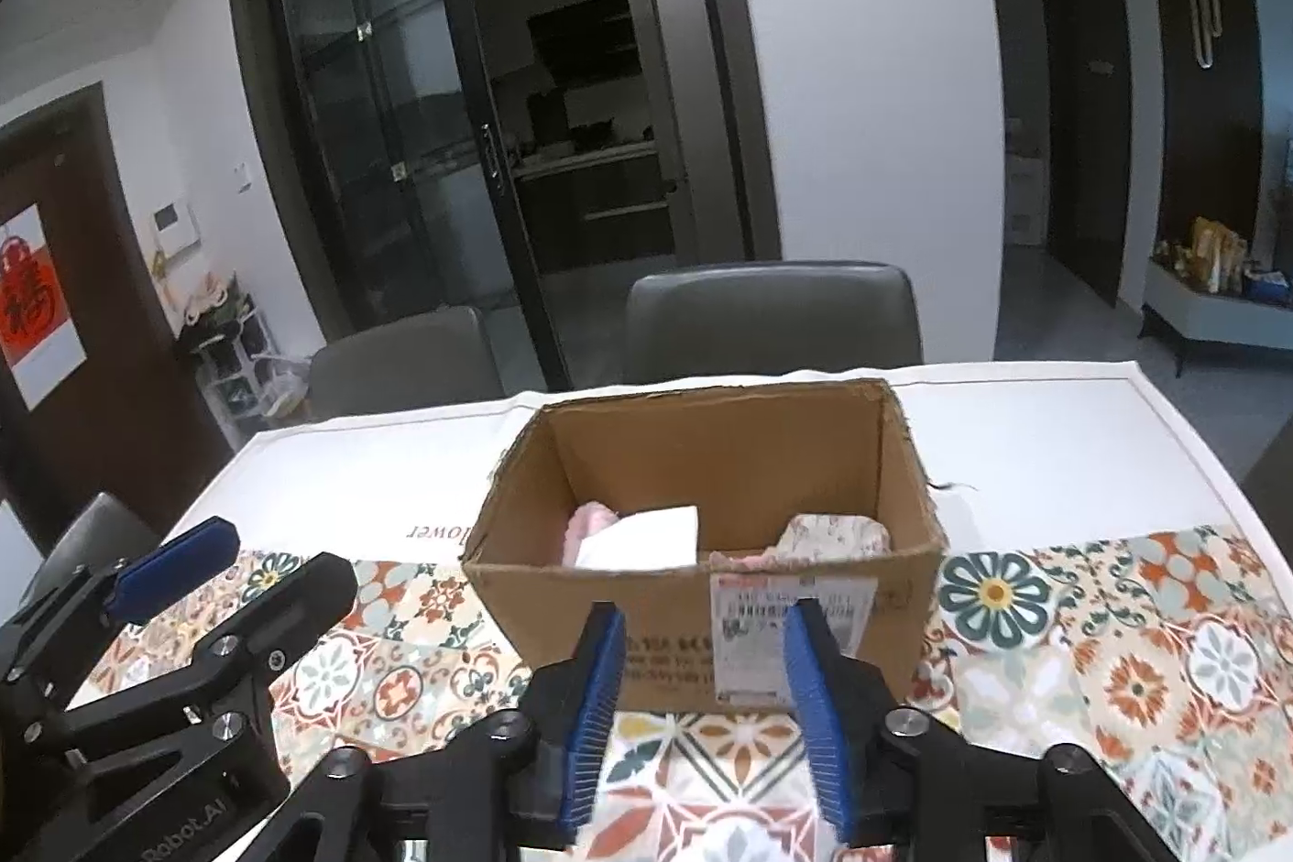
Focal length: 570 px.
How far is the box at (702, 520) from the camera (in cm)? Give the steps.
True span: about 19.9 cm
Endpoints: (695, 390), (713, 711)
Span in pixels = sqrt((713 - 695)^2 + (711 - 390)^2) = 322 px
Distance = focal length * true span / span in pixels = 570 * 19.9 / 322 = 35.2 cm
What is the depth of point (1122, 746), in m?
0.250
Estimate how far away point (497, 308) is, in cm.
167.4
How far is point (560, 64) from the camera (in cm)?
276.2
